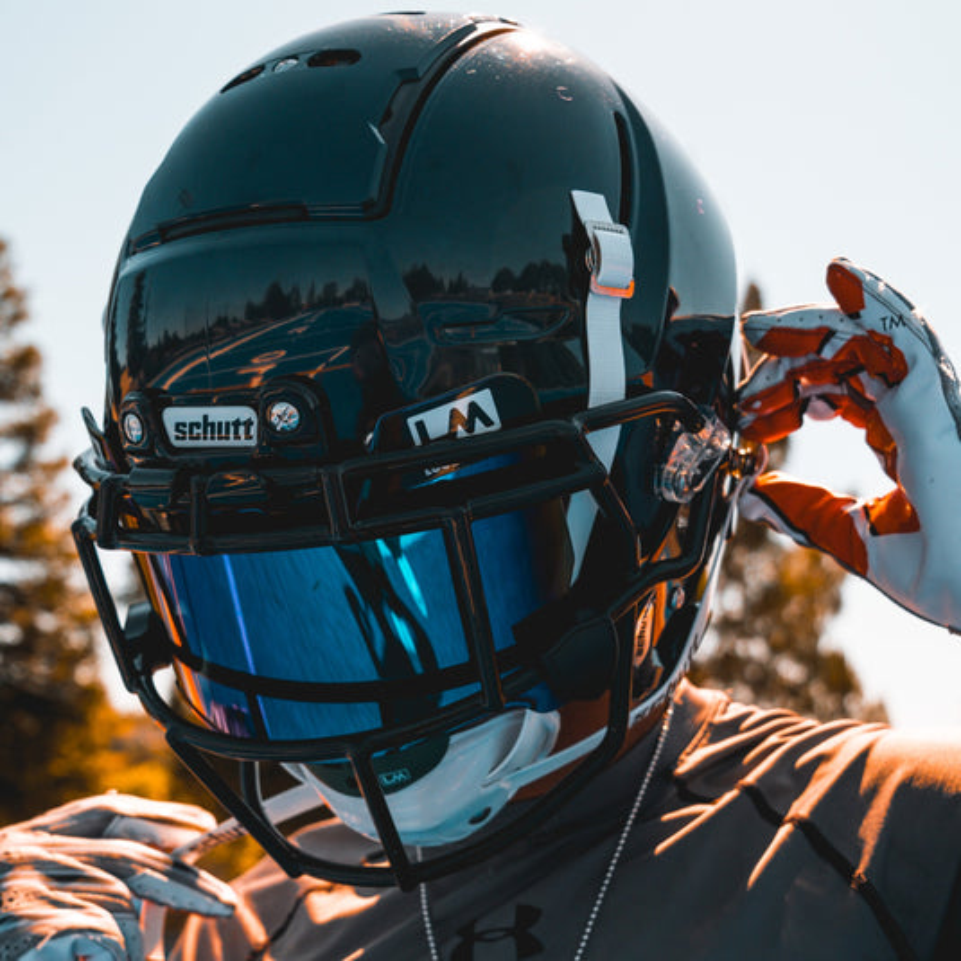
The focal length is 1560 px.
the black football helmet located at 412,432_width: 24.9 centimetres
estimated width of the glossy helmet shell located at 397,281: 23.9 centimetres
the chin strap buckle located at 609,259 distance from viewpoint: 60.6 centimetres
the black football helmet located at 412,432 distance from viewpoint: 58.1 centimetres
